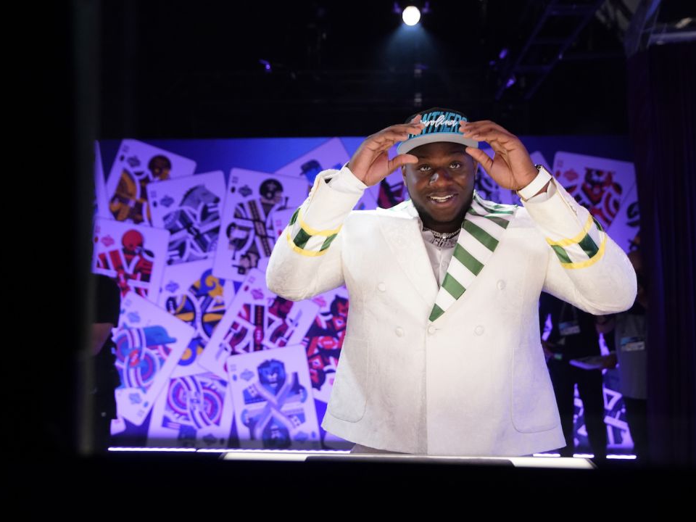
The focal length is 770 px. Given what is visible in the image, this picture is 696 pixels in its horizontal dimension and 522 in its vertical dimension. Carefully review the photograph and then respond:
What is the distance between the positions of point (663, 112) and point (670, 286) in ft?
2.93

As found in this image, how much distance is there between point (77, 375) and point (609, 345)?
3372mm

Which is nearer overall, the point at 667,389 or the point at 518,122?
the point at 667,389

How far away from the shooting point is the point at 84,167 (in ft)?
17.6

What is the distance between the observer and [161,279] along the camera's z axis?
17.8ft

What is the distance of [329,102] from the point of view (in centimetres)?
530

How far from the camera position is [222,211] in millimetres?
5384

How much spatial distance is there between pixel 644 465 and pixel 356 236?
1.28 meters

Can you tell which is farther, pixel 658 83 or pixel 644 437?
pixel 644 437

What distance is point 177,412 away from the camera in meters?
5.36

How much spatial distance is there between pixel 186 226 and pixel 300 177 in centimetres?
88

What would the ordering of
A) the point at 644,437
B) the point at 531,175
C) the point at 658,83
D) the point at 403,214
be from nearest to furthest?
the point at 531,175
the point at 403,214
the point at 658,83
the point at 644,437

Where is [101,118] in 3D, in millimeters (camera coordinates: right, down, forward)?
(-1724, -998, 5409)

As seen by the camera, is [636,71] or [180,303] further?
[180,303]

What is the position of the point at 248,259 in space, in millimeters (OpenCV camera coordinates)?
(-695, -13, 5359)

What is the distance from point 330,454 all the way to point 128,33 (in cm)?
455

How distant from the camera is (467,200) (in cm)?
212

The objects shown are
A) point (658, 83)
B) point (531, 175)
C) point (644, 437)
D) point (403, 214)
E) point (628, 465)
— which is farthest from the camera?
point (644, 437)

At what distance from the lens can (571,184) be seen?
202 inches

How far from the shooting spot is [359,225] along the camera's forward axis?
2187mm

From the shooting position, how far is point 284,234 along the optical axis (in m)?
2.02

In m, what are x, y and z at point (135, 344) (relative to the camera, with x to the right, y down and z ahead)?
(-1.49, 0.58, 5.40)

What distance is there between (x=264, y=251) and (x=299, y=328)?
23.2 inches
